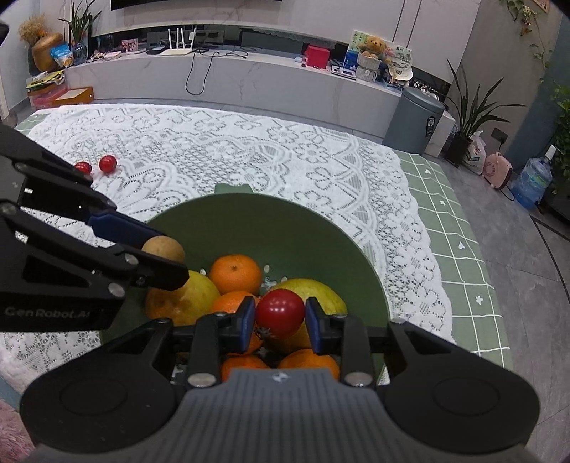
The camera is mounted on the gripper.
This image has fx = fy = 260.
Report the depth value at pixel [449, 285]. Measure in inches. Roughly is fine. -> 12
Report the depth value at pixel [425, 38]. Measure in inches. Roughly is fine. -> 45
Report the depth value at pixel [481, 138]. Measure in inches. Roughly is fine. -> 56
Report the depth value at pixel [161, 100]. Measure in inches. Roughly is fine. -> 56
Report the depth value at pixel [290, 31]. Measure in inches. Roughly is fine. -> 50
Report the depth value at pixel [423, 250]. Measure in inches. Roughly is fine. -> 13
